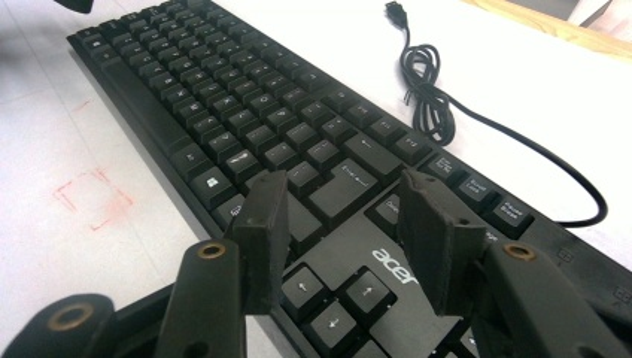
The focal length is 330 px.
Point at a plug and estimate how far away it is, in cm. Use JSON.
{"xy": [398, 18], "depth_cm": 31.7}
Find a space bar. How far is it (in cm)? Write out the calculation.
Position in the image: (152, 115)
Edge pixels: (135, 114), (155, 98)
Apparent span = √((155 − 135)² + (114 − 98)²) = 26 px
True span ≈ 1.6 cm
Depth = focal length × true span / apparent span = 330 × 1.6 / 26 = 20.3 cm
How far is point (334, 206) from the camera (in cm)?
15.6
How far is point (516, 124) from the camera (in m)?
0.230
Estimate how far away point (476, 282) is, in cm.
7.2
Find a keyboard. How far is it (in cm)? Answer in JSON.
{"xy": [236, 111], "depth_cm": 20.4}
